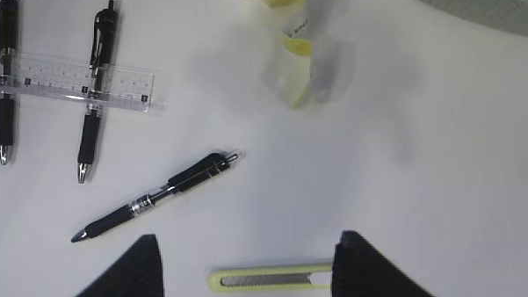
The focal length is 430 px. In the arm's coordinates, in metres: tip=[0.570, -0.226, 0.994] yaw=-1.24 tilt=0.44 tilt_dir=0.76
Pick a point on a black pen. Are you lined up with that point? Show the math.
Black pen: pixel (7, 9)
Where the gripper would land: (291, 181)
Offset right in the picture ≈ -0.236 m
Offset up in the picture ≈ 0.139 m
Picture right, in the arm's axes = (cos(yaw), sin(yaw)) = (cos(-1.24), sin(-1.24)) = (0.325, -0.946)
Picture up, in the arm's axes = (-sin(yaw), cos(yaw)) = (0.946, 0.325)
Move = offset right · picture right + offset up · picture up = -0.236 · (0.325, -0.946) + 0.139 · (0.946, 0.325) = (0.055, 0.268) m
Goal = tip + move = (0.570, -0.226) + (0.055, 0.268) = (0.625, 0.042) m
Distance to move = √(0.055² + 0.268²) = 0.274 m
Lined up (within 0.02 m)? 0.274 ≥ 0.02, so no
